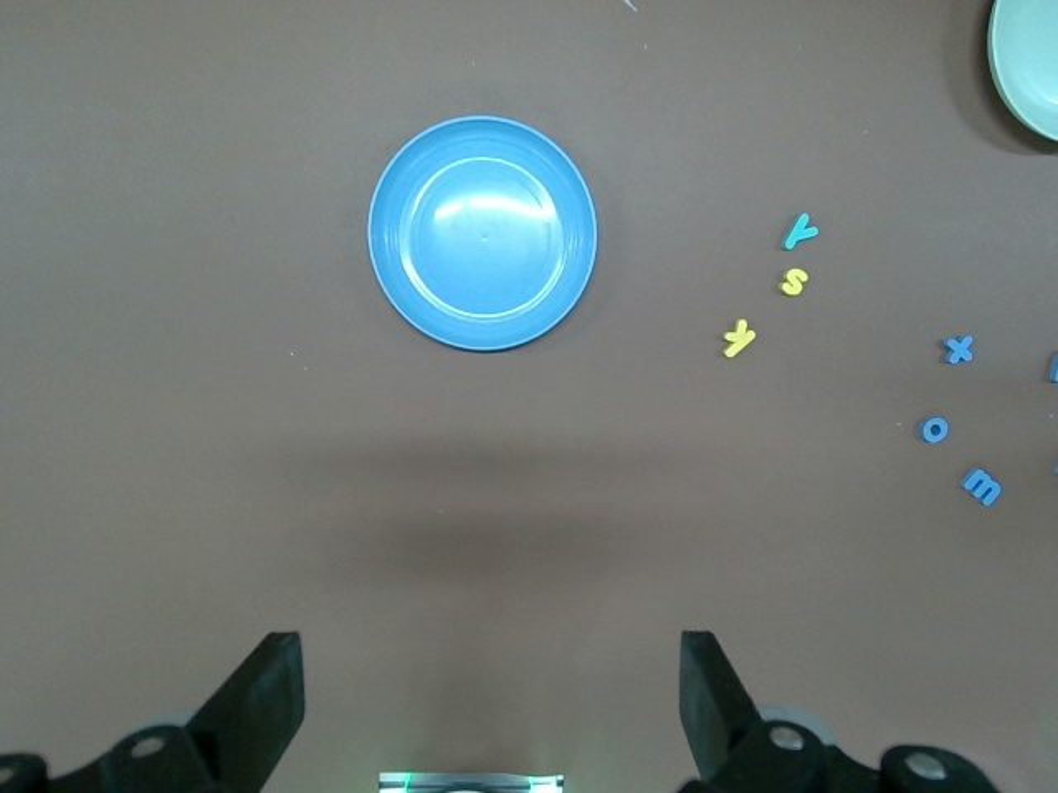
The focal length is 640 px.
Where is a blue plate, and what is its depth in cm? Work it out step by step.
Pixel: (483, 238)
Edge pixels: (482, 118), (482, 349)
Apparent span = 349 - 118 = 231 px
True span ~ 19.8 cm
Distance from the camera = focal length * true span / apparent span = 640 * 19.8 / 231 = 54.9 cm
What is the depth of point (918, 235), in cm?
59.6
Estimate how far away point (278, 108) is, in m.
0.552
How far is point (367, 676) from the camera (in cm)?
65.1
